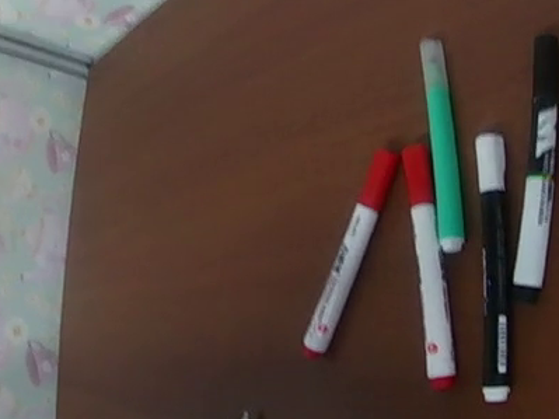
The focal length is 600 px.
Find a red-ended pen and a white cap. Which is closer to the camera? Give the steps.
Red-ended pen: pixel (384, 166), depth ≈ 36.7 cm
White cap: pixel (489, 145), depth ≈ 30.8 cm
Compare the depths: 30.8 < 36.7
Answer: white cap
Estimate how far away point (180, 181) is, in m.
0.586
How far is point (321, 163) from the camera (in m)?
0.433
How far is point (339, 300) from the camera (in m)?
0.374
